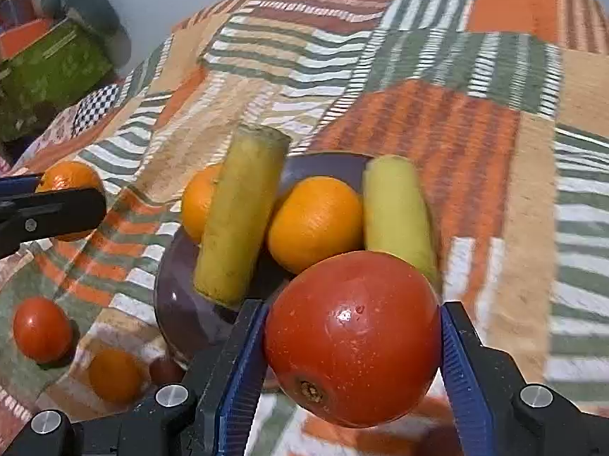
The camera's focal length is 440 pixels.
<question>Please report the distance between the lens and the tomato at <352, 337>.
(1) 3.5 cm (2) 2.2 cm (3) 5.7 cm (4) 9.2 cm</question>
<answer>4</answer>
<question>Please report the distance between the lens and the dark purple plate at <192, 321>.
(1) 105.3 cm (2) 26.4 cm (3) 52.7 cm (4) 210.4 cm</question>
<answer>2</answer>
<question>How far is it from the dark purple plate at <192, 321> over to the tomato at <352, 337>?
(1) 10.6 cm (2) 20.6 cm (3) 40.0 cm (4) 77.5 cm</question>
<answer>2</answer>
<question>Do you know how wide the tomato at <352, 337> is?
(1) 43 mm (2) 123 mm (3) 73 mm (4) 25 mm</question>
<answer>1</answer>
